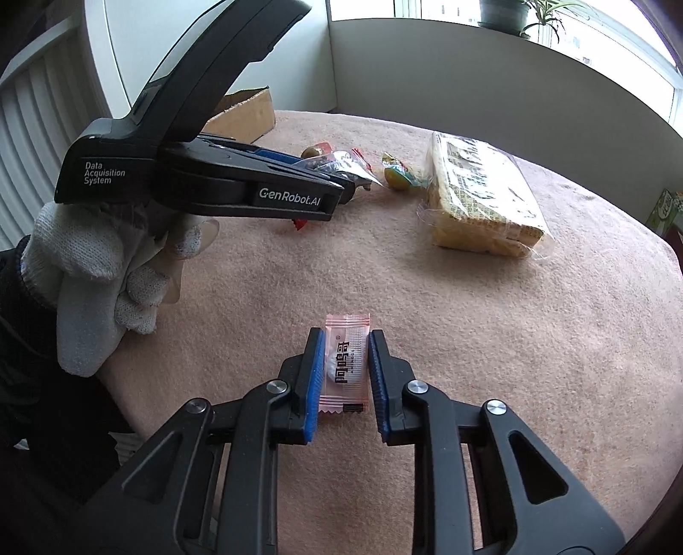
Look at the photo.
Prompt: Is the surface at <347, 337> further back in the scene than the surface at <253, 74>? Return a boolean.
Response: false

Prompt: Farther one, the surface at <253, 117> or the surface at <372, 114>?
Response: surface at <372, 114>

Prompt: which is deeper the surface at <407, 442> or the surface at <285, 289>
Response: surface at <285, 289>

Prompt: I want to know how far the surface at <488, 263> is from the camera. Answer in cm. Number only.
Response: 15.7

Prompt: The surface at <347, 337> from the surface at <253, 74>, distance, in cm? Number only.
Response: 62.6

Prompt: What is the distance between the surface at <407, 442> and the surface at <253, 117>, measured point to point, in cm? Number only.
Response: 36.4

